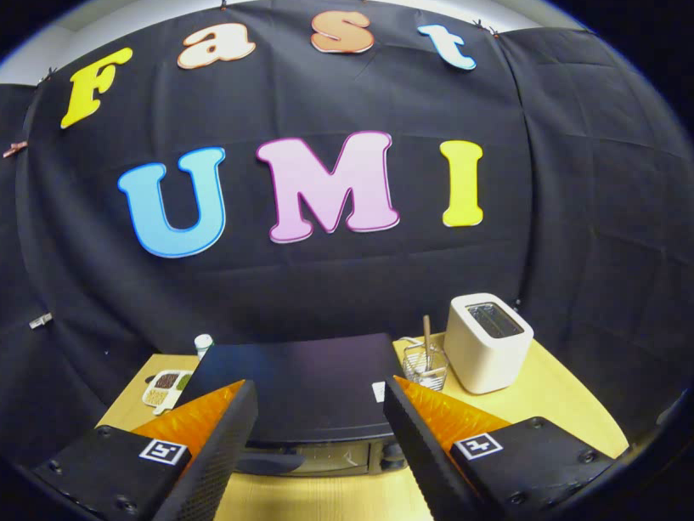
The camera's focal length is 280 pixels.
Looking through the camera, point (155, 234) is about 70.2 cm away.
From where the picture was taken, the white pop-up toaster seen at (488, 342) is about 42.9 cm away.
The depth of point (351, 93) is 70.2 cm.
Weighing point (392, 296) against the divided dish seen at (166, 388) for camera distance, the nearer is the divided dish seen at (166, 388).
From the look of it, point (424, 468) is 7.2 cm from the camera.
In camera coordinates, point (357, 118) has a depth of 72.8 cm.
